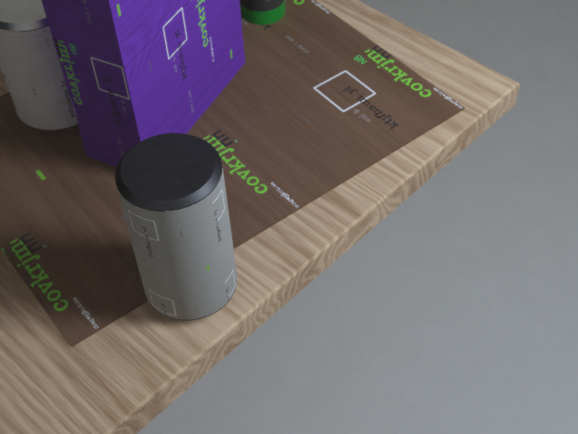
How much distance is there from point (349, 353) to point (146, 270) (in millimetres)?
825

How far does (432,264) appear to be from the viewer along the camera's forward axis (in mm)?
1466

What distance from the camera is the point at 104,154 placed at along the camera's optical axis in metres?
0.70

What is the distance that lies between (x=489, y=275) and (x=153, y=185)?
1.02m

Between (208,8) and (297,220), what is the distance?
18.4 centimetres

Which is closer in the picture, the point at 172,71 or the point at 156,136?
the point at 156,136

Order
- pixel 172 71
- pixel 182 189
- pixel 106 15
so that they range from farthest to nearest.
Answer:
1. pixel 172 71
2. pixel 106 15
3. pixel 182 189

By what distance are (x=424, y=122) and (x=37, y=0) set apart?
1.062 feet

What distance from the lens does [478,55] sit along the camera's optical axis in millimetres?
1821

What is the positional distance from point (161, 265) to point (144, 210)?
0.05 meters

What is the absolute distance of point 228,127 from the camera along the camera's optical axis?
2.410ft

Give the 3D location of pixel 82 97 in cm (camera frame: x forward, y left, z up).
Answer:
(66.2, 15.6, 9.0)

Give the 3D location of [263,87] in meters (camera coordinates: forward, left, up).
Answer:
(0.767, 0.023, 0.113)

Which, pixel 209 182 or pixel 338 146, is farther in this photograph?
pixel 338 146

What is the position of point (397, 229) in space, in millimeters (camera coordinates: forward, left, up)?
(1519, -189, -21)

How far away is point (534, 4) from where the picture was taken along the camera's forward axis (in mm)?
1931

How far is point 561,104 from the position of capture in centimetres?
171.4

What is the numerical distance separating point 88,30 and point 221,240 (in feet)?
0.58

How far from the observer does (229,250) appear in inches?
22.99

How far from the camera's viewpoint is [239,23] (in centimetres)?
75.3

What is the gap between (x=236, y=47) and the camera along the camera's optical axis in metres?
0.76

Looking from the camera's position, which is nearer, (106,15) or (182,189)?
(182,189)

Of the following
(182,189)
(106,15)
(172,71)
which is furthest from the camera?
(172,71)
